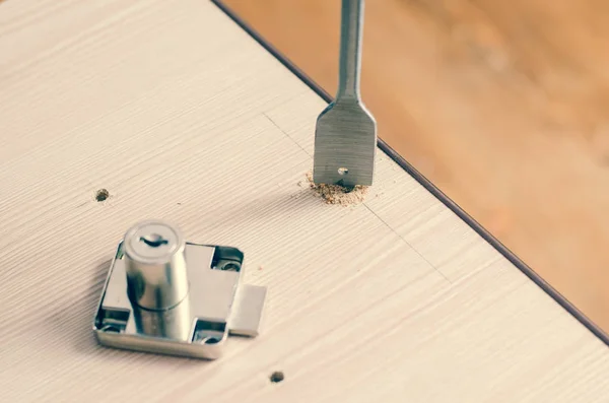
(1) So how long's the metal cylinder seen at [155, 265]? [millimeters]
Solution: About 26mm.
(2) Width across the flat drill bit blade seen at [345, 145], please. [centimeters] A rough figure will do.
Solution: About 2cm.
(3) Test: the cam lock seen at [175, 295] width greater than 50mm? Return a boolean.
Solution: False
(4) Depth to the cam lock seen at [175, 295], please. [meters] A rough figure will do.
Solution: About 0.42m.
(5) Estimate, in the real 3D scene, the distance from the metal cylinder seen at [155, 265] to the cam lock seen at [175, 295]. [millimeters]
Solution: About 19mm.
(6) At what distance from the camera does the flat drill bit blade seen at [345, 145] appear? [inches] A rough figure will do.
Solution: About 18in.
